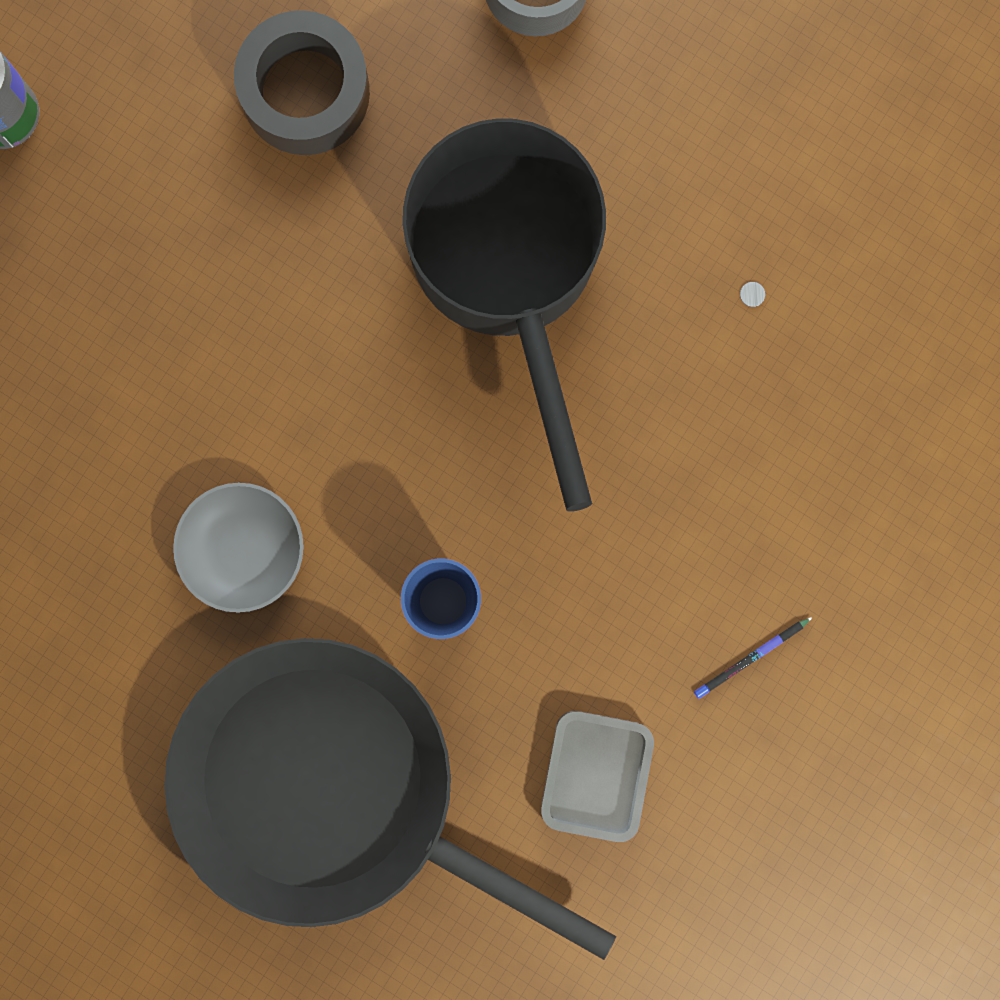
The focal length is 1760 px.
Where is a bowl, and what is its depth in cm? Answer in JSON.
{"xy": [238, 547], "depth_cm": 153.2}
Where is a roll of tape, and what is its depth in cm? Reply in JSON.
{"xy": [285, 42], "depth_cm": 154.2}
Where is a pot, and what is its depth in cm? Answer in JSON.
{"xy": [510, 250], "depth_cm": 155.6}
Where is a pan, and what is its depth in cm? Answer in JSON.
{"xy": [324, 791], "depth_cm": 151.6}
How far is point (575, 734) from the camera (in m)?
1.523
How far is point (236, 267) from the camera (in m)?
1.556
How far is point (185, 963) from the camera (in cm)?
150.6
